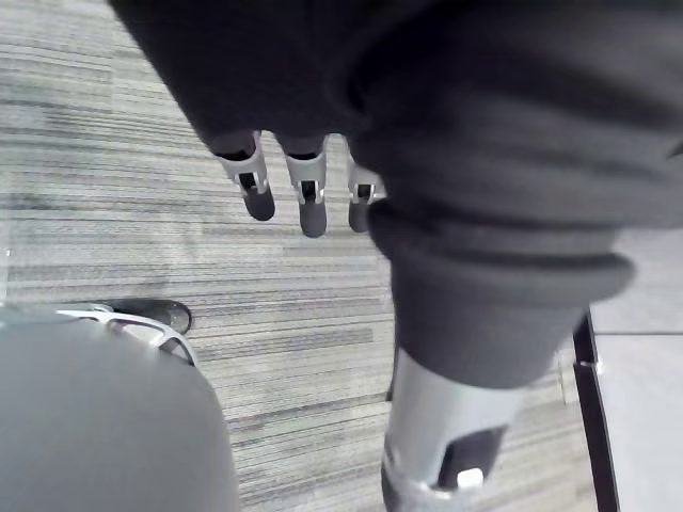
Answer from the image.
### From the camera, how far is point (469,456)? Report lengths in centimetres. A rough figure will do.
8cm.

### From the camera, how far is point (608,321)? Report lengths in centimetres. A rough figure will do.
81cm.

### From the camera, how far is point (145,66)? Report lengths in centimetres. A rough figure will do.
53cm.

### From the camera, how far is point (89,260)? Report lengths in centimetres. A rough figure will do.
49cm.

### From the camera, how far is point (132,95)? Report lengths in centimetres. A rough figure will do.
52cm.

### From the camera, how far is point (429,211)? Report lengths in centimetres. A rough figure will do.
6cm.

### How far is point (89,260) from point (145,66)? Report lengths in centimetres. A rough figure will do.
33cm.

